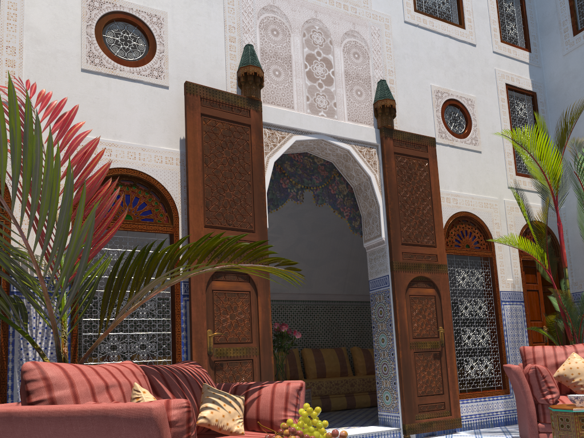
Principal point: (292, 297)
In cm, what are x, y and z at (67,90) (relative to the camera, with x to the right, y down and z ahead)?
(-139, -128, 308)

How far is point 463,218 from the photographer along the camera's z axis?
178 inches

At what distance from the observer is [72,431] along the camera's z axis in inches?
53.0

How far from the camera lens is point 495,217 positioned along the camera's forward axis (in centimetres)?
468

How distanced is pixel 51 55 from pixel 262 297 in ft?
6.51

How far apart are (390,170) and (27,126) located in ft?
9.78

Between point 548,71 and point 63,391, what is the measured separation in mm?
5760

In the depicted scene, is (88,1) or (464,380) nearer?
(88,1)

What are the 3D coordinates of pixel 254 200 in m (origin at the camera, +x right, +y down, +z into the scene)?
(-0.26, -0.68, 3.47)

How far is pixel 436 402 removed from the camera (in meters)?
3.99

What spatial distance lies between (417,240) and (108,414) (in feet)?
10.8

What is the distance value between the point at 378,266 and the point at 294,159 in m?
1.11

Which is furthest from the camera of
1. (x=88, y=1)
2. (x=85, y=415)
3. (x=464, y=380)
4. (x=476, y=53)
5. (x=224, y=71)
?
(x=464, y=380)

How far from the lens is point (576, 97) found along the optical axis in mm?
5029

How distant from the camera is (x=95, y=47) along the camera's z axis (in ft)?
10.5

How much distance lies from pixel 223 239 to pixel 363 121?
7.00ft

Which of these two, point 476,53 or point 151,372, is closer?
point 151,372

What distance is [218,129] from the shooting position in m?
3.40

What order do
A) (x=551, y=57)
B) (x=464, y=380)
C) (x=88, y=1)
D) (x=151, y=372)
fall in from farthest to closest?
(x=464, y=380) → (x=551, y=57) → (x=88, y=1) → (x=151, y=372)

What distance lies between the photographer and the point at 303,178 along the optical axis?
13.4 ft

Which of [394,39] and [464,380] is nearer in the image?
[394,39]

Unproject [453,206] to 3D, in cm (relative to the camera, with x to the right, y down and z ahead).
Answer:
(143, -82, 445)

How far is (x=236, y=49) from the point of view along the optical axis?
366cm
